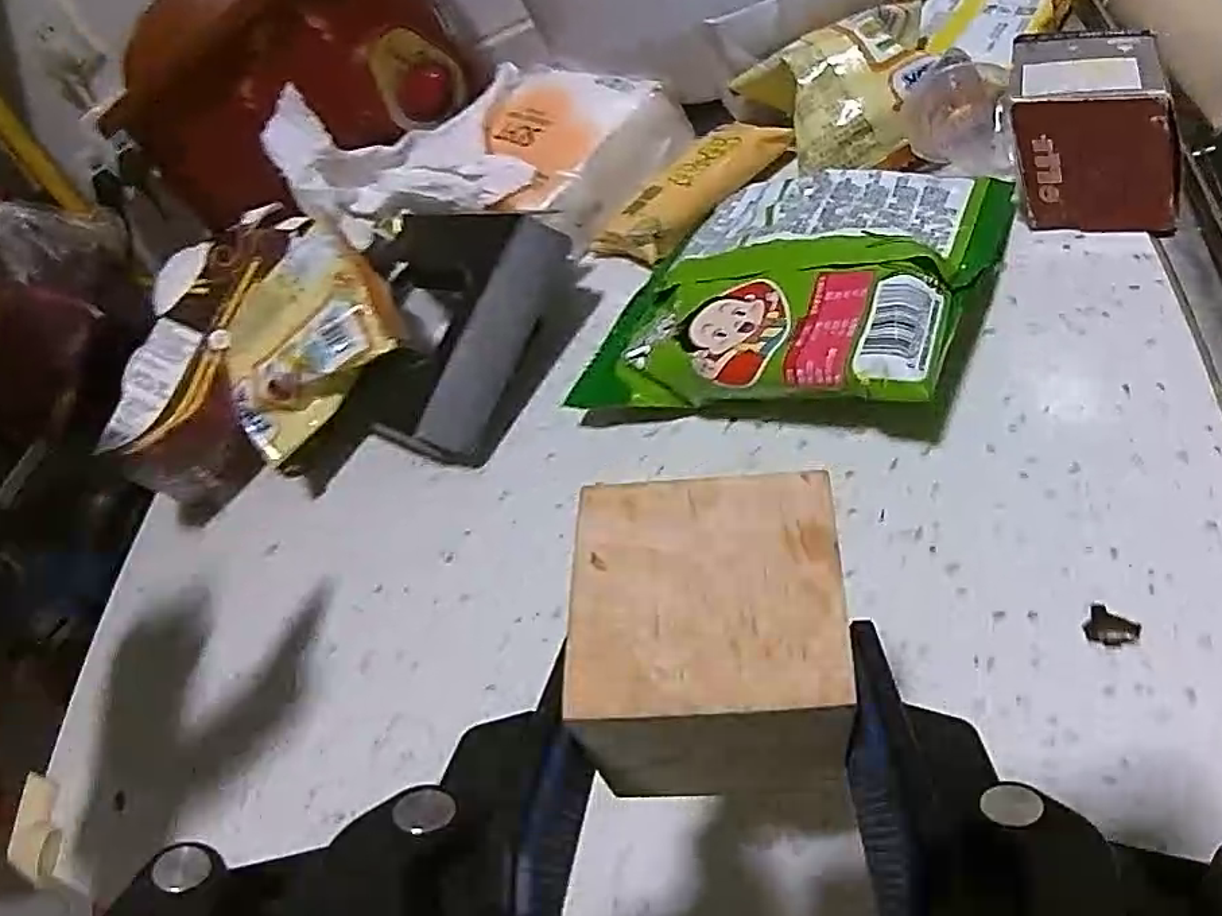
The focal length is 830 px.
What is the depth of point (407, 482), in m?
0.307
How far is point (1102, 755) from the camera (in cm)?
15.4
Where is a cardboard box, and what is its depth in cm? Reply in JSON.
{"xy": [1091, 123], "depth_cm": 21.5}
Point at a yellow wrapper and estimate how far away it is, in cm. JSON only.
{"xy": [725, 159], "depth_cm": 32.7}
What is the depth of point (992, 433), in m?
0.217
